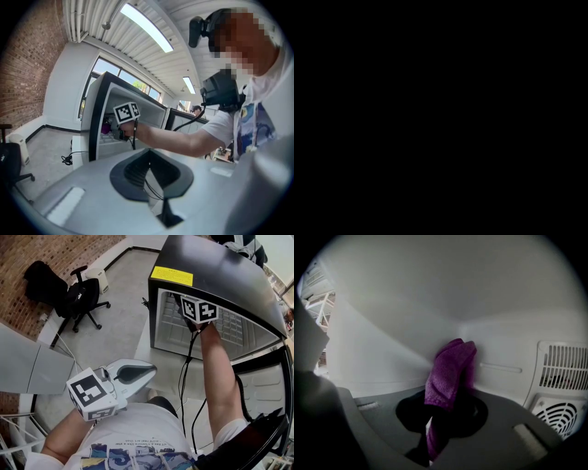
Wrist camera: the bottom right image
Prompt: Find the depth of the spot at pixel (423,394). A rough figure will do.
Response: It's 7 cm away.

